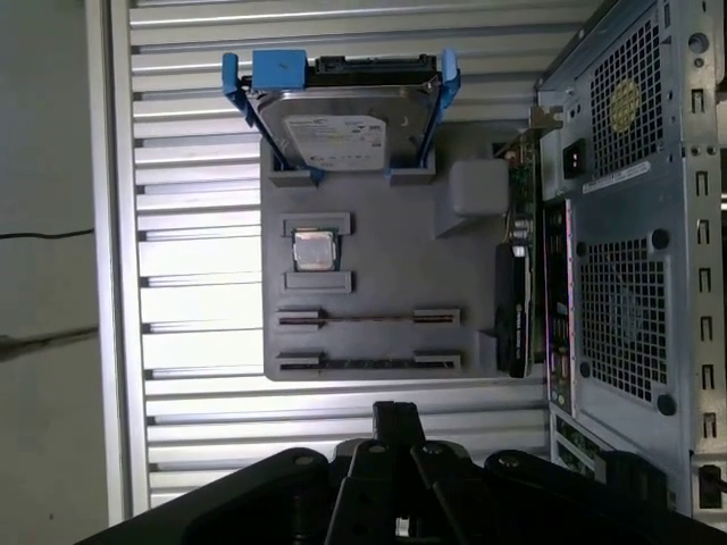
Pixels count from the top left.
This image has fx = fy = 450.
Note to self: check how much farther point (60, 260) is from the camera than point (230, 270). A rough figure will do. Answer: About 31 inches
depth from camera for point (89, 450)
A rough figure will do. Answer: About 46 inches
Please report the distance between the lens and point (617, 23). A rough figure will do. Answer: About 10 inches
Where along the depth axis is point (343, 221), counting from the camera? A rough figure will do. Answer: About 14 inches
Which one is less deep in the scene, point (386, 233) or point (84, 231)? Answer: Point (386, 233)
I'm wondering how far point (84, 231) is from point (386, 233). A rough figure will do. Answer: About 42 inches
